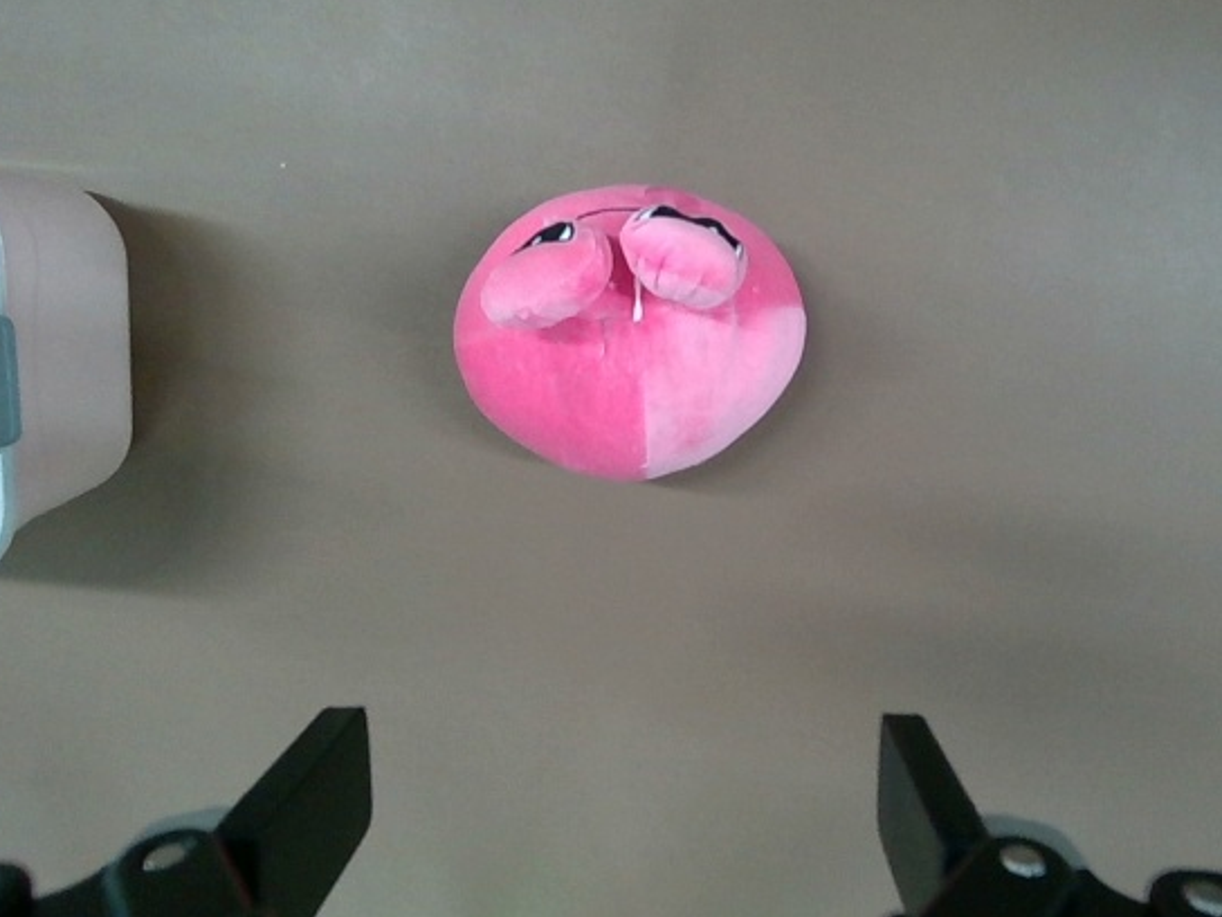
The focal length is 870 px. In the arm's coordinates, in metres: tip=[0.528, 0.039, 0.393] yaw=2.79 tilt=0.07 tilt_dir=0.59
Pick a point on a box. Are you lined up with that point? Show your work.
Box: at (46, 376)
Where the gripper would land: (686, 443)
Error right in the image ≈ -0.337 m
Error up in the image ≈ 0.036 m
Image right, in the arm's axes = (cos(yaw), sin(yaw)) = (cos(2.79), sin(2.79)) = (-0.939, 0.344)
Image up, in the arm's axes = (-sin(yaw), cos(yaw)) = (-0.344, -0.939)
Move = error right × image right + error up × image up = -0.337 × (-0.939, 0.344) + 0.036 × (-0.344, -0.939) = (0.304, -0.150) m
Target = tip + move = (0.528, 0.039) + (0.304, -0.150) = (0.832, -0.111) m
Length of the move = √(0.304² + (-0.150)²) = 0.339 m
Lined up (within 0.02 m)? 0.339 ≥ 0.02, so no
